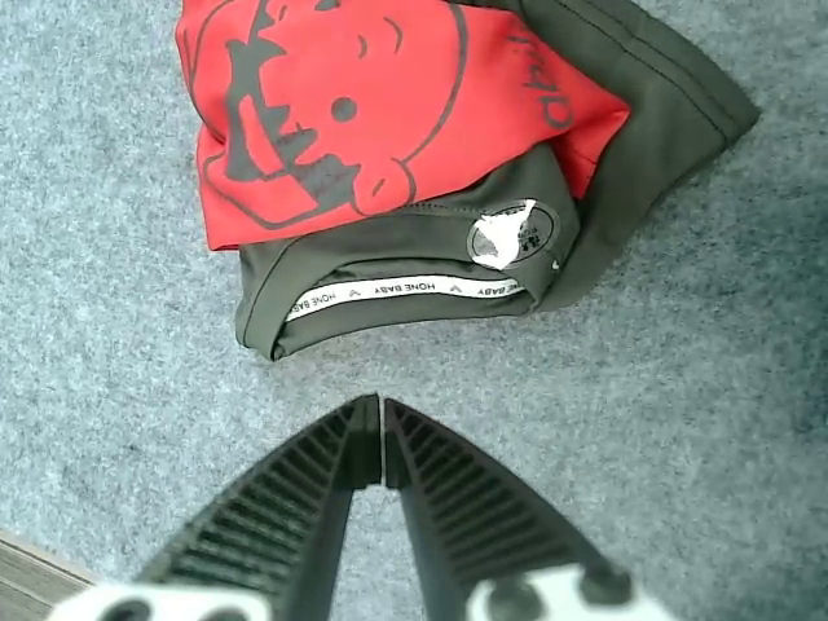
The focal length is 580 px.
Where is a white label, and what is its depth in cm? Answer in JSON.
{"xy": [320, 298], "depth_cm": 25.6}
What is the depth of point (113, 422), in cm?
31.8
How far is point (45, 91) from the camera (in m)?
0.319
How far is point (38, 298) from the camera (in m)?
0.325
